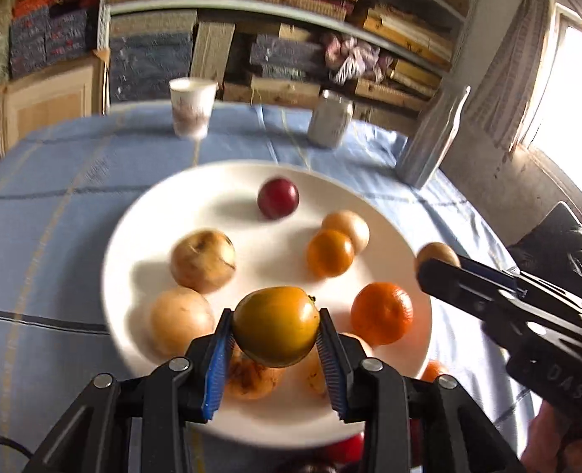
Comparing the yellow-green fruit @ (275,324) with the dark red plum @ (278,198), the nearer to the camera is the yellow-green fruit.
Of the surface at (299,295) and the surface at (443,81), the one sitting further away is the surface at (443,81).
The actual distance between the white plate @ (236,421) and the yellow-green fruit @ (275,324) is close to 0.065 m.
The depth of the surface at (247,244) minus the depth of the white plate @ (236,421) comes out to 0.116 m.
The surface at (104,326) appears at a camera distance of 0.141 m.
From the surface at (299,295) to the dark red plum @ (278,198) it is 0.143 m.
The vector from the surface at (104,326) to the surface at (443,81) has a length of 0.518 m.
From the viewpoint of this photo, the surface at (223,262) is 0.159 m away.
